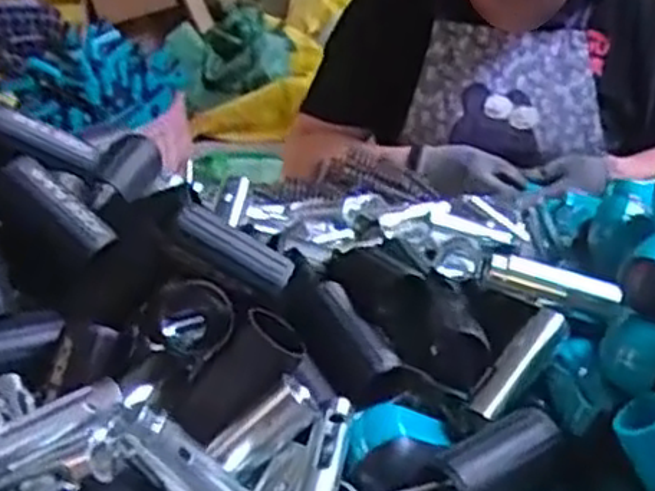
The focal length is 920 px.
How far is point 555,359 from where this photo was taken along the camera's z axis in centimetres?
45.5

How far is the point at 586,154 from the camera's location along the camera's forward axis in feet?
4.241

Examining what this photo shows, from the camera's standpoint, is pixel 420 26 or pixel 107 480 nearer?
pixel 107 480

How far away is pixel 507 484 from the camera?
0.390 metres

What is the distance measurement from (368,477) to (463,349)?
0.294 feet

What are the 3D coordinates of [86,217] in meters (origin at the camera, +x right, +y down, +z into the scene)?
(-0.119, -0.013, 0.476)

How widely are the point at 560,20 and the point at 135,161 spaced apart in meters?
0.948

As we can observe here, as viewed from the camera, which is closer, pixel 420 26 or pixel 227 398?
pixel 227 398

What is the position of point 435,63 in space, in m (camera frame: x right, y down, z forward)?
(0.159, -0.262, 1.336)

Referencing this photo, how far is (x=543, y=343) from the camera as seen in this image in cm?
45.4

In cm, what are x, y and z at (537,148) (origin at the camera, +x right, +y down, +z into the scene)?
(30.2, -13.9, 130.1)

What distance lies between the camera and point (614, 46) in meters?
1.360

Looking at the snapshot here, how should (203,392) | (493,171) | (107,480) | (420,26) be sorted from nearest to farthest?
(107,480) < (203,392) < (493,171) < (420,26)

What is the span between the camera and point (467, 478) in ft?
1.270

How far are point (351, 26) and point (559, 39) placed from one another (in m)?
0.307

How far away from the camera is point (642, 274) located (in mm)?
405

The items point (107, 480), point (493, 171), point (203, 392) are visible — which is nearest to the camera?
point (107, 480)

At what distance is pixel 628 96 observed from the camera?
53.91 inches

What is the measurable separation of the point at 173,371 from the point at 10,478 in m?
0.089

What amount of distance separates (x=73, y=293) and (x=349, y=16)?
1002 mm

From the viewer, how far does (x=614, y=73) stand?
136.7cm

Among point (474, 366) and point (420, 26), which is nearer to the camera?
point (474, 366)

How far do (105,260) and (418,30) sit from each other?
1.028 metres
